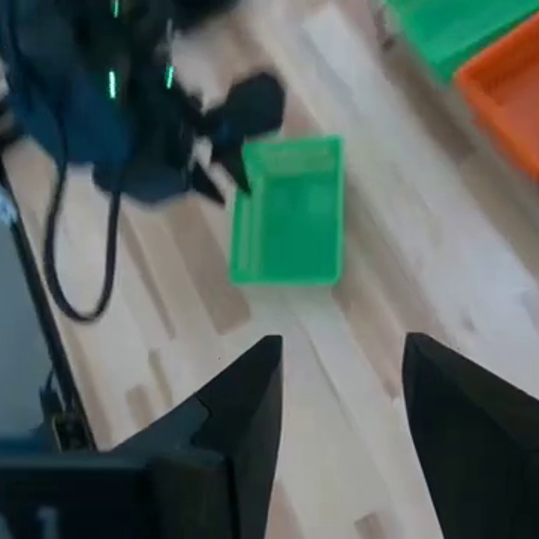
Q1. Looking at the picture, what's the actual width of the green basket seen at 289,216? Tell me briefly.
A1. About 11.7 centimetres, judging by the image.

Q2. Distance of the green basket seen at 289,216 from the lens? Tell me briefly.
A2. 54.5 centimetres, roughly.

